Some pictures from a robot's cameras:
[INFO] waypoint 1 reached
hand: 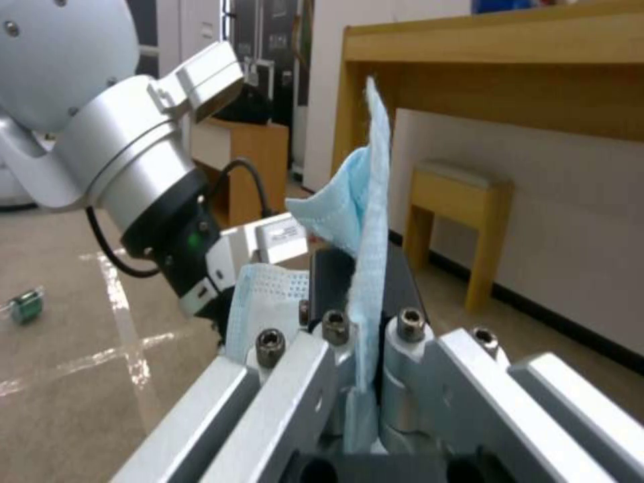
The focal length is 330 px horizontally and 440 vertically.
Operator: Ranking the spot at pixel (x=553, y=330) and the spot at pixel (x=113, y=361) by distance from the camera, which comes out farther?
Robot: spot at pixel (x=553, y=330)
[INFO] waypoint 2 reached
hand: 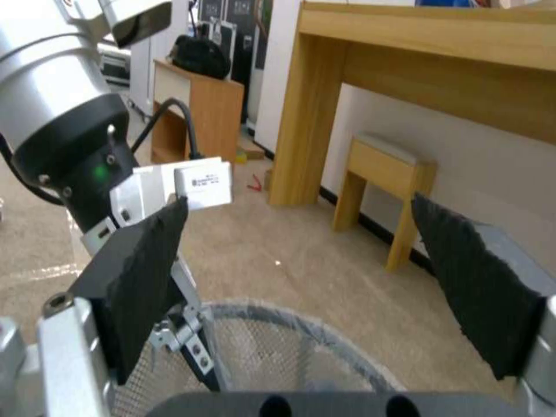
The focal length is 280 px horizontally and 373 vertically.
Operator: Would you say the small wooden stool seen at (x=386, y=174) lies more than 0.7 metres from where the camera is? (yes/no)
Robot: Yes.
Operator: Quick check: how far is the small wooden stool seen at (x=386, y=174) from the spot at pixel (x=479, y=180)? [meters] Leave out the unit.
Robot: 0.362
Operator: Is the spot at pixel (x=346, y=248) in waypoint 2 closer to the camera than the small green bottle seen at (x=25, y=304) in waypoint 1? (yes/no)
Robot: No.
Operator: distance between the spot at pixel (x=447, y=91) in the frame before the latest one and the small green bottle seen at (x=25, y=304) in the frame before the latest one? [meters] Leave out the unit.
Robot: 1.632
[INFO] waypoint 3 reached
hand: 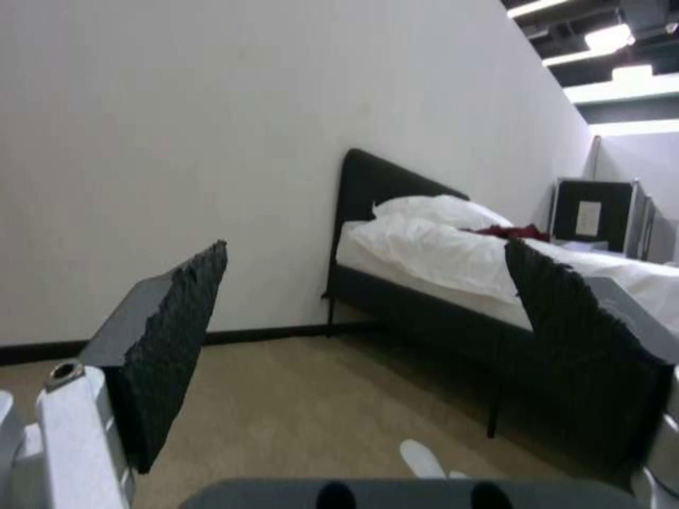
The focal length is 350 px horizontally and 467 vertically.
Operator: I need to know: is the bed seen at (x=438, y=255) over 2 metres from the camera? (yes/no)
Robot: No.
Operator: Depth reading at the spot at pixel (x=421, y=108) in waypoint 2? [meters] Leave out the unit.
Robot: 1.327
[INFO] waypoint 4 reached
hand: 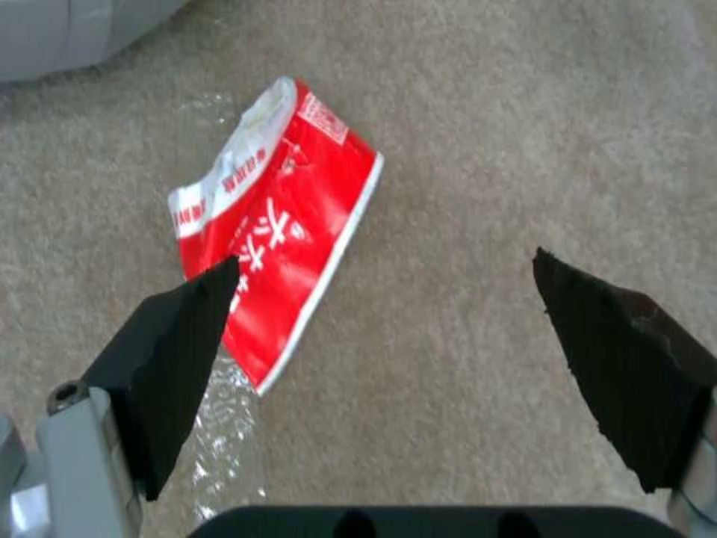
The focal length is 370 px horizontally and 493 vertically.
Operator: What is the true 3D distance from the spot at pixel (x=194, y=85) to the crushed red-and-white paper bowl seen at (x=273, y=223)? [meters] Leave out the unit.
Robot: 0.113
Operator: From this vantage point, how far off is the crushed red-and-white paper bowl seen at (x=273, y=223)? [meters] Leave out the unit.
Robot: 0.247
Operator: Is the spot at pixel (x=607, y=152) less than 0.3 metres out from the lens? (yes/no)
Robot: No.
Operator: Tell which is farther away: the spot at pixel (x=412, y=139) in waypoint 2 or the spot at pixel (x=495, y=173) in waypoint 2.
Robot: spot at pixel (x=412, y=139) in waypoint 2
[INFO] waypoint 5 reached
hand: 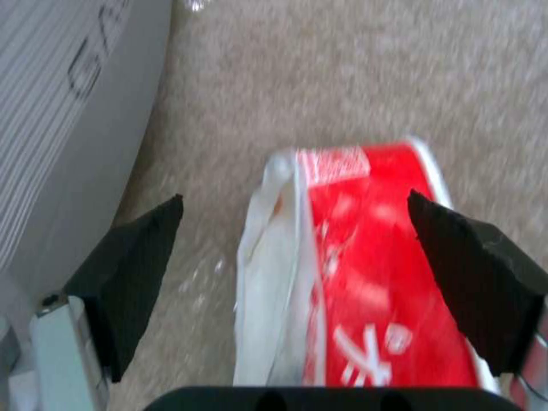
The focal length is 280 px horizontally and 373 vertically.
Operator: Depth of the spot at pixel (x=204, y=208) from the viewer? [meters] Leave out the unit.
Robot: 0.178
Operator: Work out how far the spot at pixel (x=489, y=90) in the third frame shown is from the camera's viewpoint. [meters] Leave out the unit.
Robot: 2.787
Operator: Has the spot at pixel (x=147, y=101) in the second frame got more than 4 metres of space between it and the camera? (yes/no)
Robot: No.
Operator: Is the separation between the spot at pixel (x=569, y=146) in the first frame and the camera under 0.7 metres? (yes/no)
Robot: No.
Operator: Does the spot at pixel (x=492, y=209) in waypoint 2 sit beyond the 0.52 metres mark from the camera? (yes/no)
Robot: Yes.
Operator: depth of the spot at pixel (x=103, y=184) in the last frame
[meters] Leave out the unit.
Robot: 0.142
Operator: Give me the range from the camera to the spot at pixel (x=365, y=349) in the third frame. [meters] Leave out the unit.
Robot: 1.880
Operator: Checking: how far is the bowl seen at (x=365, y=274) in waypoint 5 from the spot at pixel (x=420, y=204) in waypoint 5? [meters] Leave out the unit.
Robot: 0.032
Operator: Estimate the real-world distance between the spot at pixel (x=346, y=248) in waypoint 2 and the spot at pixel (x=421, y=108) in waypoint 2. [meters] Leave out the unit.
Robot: 0.607
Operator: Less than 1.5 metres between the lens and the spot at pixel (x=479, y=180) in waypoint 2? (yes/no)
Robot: Yes.
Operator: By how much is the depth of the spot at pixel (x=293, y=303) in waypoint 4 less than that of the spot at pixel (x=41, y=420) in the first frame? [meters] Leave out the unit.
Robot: 0.458
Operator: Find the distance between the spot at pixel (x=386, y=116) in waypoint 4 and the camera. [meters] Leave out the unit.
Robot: 0.315
